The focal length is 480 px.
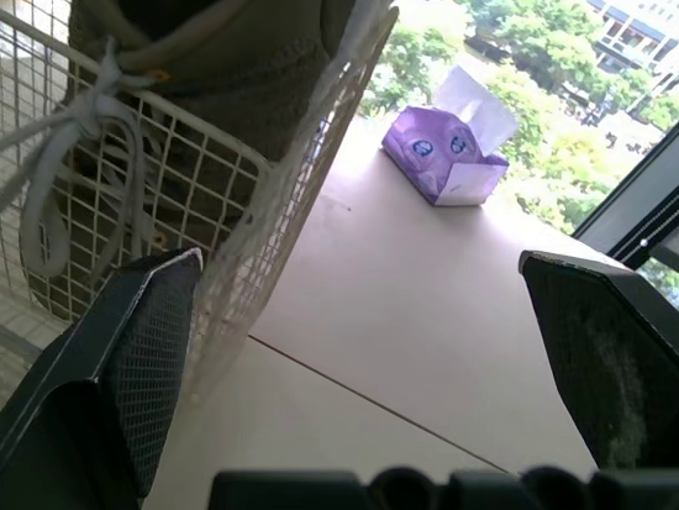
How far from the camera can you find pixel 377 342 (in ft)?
1.204

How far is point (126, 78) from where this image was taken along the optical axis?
0.133 metres

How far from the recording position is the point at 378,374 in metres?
0.345

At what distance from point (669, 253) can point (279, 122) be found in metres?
0.849

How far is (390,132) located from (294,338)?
27.0 cm

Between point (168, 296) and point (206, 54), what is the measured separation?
0.079m

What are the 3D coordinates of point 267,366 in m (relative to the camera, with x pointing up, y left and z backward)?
(-0.072, 0.047, -0.313)

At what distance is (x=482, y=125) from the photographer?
0.487 metres

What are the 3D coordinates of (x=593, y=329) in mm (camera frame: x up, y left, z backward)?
(-12, -40, -77)

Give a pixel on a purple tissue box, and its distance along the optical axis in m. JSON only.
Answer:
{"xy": [449, 146], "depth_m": 0.488}

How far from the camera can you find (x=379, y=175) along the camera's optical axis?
0.572 m

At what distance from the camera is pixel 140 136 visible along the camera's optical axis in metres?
0.141

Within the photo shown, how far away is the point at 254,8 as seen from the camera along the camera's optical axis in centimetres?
12.2

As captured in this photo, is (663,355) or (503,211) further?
(503,211)

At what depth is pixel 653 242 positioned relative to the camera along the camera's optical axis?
2.604 feet

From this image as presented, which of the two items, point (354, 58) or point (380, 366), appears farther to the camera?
point (380, 366)

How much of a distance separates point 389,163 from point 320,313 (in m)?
0.296

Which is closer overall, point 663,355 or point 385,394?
point 663,355
